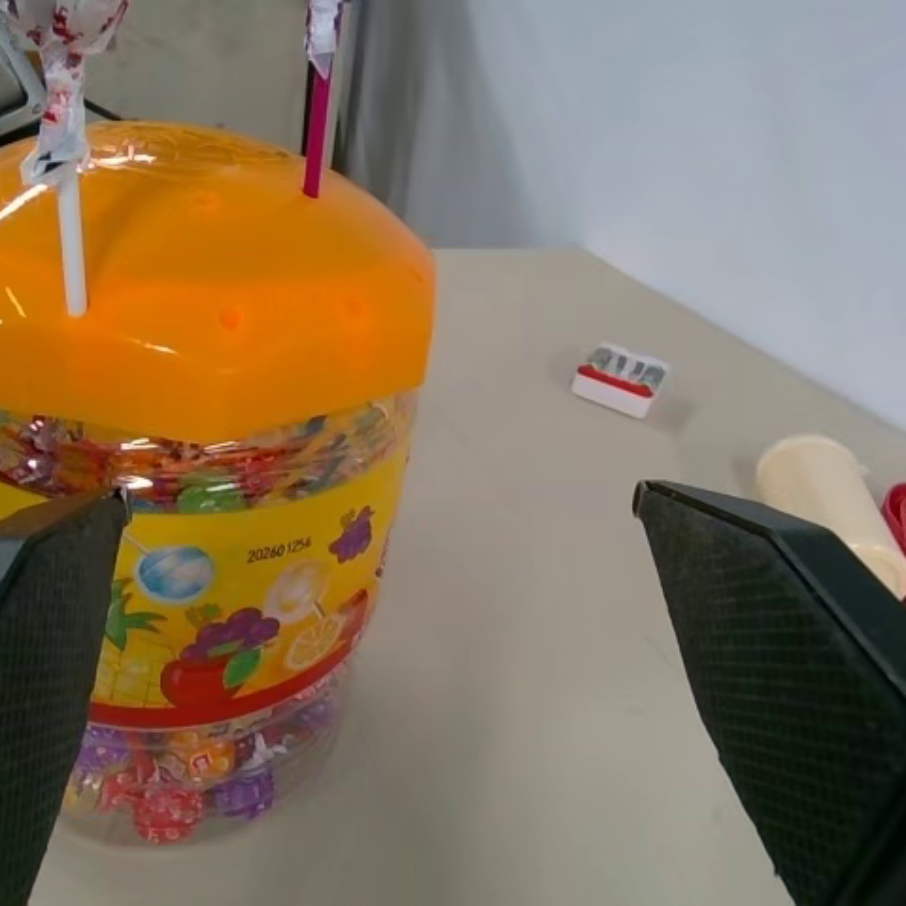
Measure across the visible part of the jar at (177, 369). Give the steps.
Physical size ≈ 21.2 cm
Edge pixels: (120, 125), (277, 790)
Size in pixels = √((277 − 120)² + (790 − 125)²) = 683 px
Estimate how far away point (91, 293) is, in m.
0.144
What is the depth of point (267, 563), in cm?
17.9
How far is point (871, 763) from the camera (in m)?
0.060
